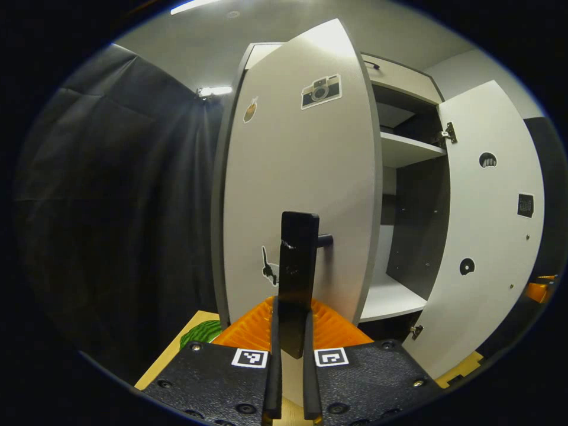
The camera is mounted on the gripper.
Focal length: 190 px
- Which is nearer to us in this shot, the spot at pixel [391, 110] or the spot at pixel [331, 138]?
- The nearer to the camera, of the spot at pixel [391, 110] and the spot at pixel [331, 138], is the spot at pixel [331, 138].
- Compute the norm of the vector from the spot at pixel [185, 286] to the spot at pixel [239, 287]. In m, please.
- The vector from the spot at pixel [185, 286] to the spot at pixel [239, 287] has a length of 0.839 m.
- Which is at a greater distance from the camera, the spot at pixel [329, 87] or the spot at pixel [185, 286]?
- Depth comparison of the spot at pixel [329, 87] and the spot at pixel [185, 286]: the farther is the spot at pixel [185, 286].
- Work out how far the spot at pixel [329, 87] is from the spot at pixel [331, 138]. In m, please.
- The spot at pixel [329, 87] and the spot at pixel [331, 138] sit about 0.063 m from each other.
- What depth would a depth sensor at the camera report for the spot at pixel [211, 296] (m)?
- The camera sees the spot at pixel [211, 296] at a depth of 0.950 m.
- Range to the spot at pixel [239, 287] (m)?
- The range from the camera to the spot at pixel [239, 287] is 0.262 m.
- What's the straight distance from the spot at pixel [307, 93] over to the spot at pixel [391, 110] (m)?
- Going straight from the spot at pixel [307, 93] to the spot at pixel [391, 110] covers 0.437 m.
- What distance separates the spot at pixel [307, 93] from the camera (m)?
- The picture puts the spot at pixel [307, 93] at a depth of 0.152 m.
